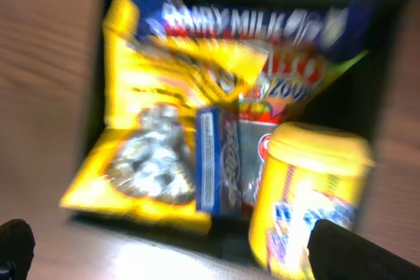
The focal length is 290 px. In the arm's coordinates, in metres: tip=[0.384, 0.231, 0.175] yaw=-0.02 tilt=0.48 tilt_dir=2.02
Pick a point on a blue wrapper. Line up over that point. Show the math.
Blue wrapper: at (243, 21)
Going straight down, the gripper lands at: (205, 187)
Offset right in the image: about 0.025 m
Offset up in the image: about 0.110 m
Image right, in the arm's axes = (cos(yaw), sin(yaw)) = (cos(-0.02), sin(-0.02)) = (1.000, -0.020)
Image up, in the arm's axes = (-sin(yaw), cos(yaw)) = (0.020, 1.000)
Move = offset right * image right + offset up * image up = 0.025 * (1.000, -0.020) + 0.110 * (0.020, 1.000) = (0.027, 0.110) m
Target = tip + move = (0.384, 0.231) + (0.027, 0.110) = (0.411, 0.341) m
Distance to move = sqrt(0.027^2 + 0.110^2) = 0.113 m
Lined up already (within 0.02 m)? 0.113 >= 0.02, so no
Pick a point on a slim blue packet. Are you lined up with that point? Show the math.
Slim blue packet: at (209, 160)
Going straight down, the gripper lands at: (205, 187)
Offset right in the image: about 0.002 m
Offset up in the image: about 0.019 m
Image right, in the arm's axes = (cos(yaw), sin(yaw)) = (cos(-0.02), sin(-0.02)) = (1.000, -0.020)
Image up, in the arm's axes = (-sin(yaw), cos(yaw)) = (0.020, 1.000)
Move = offset right * image right + offset up * image up = 0.002 * (1.000, -0.020) + 0.019 * (0.020, 1.000) = (0.002, 0.019) m
Target = tip + move = (0.384, 0.231) + (0.002, 0.019) = (0.386, 0.250) m
Distance to move = sqrt(0.002^2 + 0.019^2) = 0.019 m
Lined up (within 0.02 m)? 0.019 < 0.02, so yes
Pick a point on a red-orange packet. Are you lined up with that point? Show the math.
Red-orange packet: at (276, 78)
Going straight down, the gripper lands at: (205, 187)
Offset right in the image: about 0.049 m
Offset up in the image: about 0.079 m
Image right, in the arm's axes = (cos(yaw), sin(yaw)) = (cos(-0.02), sin(-0.02)) = (1.000, -0.020)
Image up, in the arm's axes = (-sin(yaw), cos(yaw)) = (0.020, 1.000)
Move = offset right * image right + offset up * image up = 0.049 * (1.000, -0.020) + 0.079 * (0.020, 1.000) = (0.051, 0.078) m
Target = tip + move = (0.384, 0.231) + (0.051, 0.078) = (0.435, 0.309) m
Distance to move = sqrt(0.051^2 + 0.078^2) = 0.093 m
Lined up (within 0.02 m)? 0.093 >= 0.02, so no
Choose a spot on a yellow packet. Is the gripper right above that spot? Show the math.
Yellow packet: at (146, 157)
Going straight down, the gripper lands at: (205, 187)
Offset right in the image: about -0.042 m
Offset up in the image: about 0.021 m
Image right, in the arm's axes = (cos(yaw), sin(yaw)) = (cos(-0.02), sin(-0.02)) = (1.000, -0.020)
Image up, in the arm's axes = (-sin(yaw), cos(yaw)) = (0.020, 1.000)
Move = offset right * image right + offset up * image up = -0.042 * (1.000, -0.020) + 0.021 * (0.020, 1.000) = (-0.042, 0.022) m
Target = tip + move = (0.384, 0.231) + (-0.042, 0.022) = (0.342, 0.253) m
Distance to move = sqrt((-0.042)^2 + 0.022^2) = 0.047 m
Lined up (within 0.02 m)? 0.047 >= 0.02, so no
